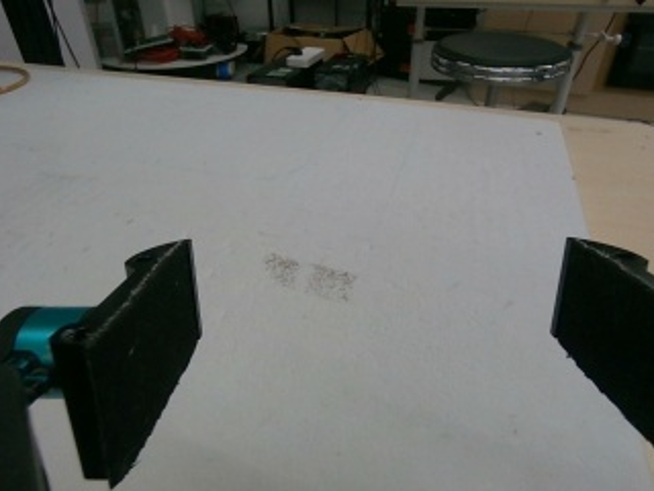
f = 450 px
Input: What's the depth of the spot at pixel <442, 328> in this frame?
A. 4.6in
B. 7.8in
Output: B. 7.8in
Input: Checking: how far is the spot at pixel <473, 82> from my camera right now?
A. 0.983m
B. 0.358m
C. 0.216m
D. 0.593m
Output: A. 0.983m
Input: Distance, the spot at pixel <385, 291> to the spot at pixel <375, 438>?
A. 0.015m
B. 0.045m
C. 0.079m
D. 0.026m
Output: C. 0.079m
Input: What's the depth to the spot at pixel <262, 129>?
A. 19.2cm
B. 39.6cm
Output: B. 39.6cm
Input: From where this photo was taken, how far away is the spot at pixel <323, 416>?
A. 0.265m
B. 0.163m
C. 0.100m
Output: B. 0.163m
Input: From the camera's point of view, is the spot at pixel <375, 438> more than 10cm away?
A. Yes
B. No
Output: A. Yes
